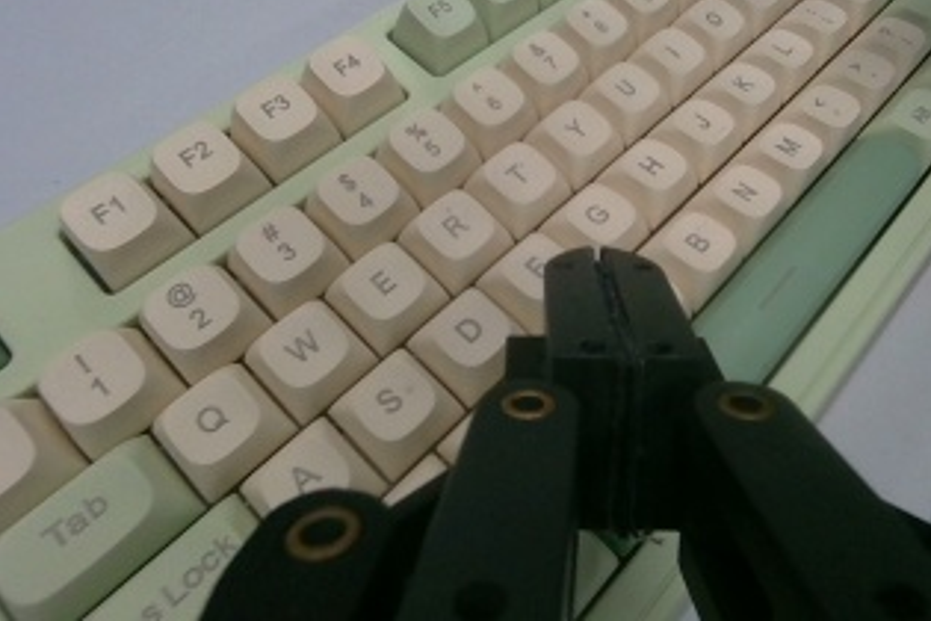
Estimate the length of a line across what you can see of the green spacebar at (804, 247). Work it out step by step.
True size: about 1.7 cm
Endpoints: (778, 224), (840, 279)
Size in pixels = sqrt((840 - 778)^2 + (279 - 224)^2) = 83 px
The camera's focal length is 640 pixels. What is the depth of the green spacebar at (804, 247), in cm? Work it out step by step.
Depth = focal length * true size / size in pixels = 640 * 1.7 / 83 = 13.1 cm
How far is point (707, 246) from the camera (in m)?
0.134
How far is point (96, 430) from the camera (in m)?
0.106
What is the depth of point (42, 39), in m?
0.199
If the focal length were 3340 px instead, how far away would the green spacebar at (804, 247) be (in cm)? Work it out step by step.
Depth = focal length * true size / size in pixels = 3340 * 1.7 / 83 = 68.4 cm
